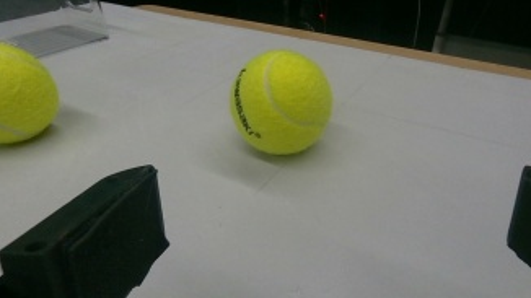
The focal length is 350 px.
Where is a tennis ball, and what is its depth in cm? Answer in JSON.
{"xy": [10, 96], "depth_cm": 21.7}
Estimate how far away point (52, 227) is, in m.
0.061
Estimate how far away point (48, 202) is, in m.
0.199
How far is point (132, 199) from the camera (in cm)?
7.5
